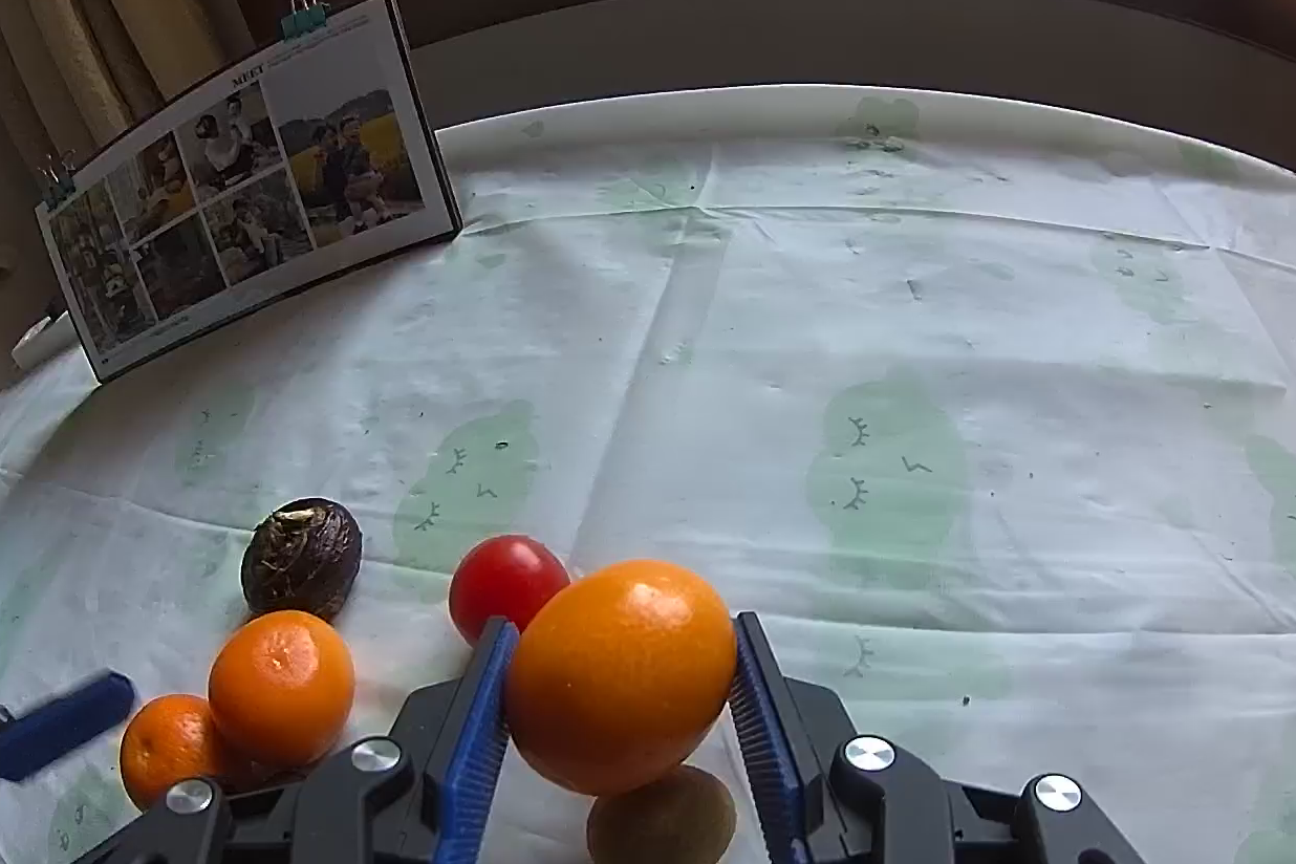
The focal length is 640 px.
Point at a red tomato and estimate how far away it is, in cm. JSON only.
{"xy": [509, 573], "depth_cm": 14.2}
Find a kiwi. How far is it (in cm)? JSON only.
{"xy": [654, 838], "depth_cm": 9.9}
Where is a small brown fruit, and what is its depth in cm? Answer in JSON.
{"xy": [304, 549], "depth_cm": 16.6}
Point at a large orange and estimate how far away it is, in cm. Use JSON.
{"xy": [170, 743], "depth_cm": 11.8}
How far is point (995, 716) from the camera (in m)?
0.113
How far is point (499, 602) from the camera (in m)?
0.140
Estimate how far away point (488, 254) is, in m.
0.289
